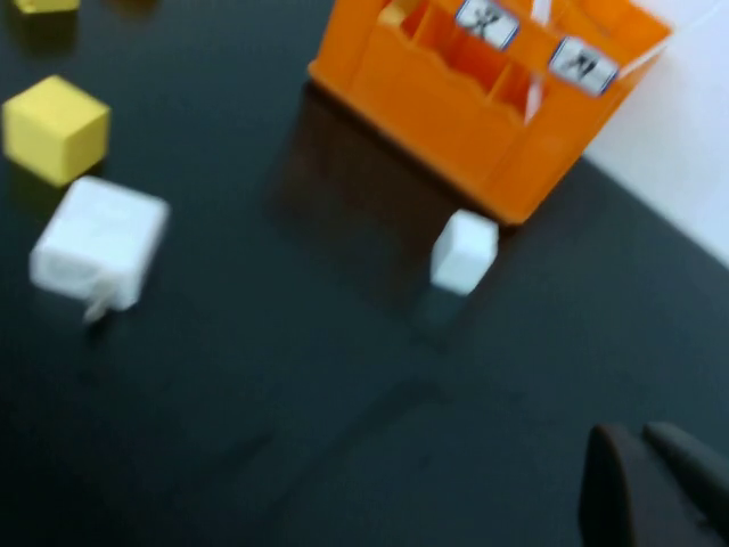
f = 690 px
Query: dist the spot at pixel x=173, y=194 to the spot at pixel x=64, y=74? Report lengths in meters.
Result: 0.108 m
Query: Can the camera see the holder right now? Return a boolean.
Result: true
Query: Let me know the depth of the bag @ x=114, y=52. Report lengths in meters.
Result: no bag in view
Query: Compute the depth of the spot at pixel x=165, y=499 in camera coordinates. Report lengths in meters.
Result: 0.275 m
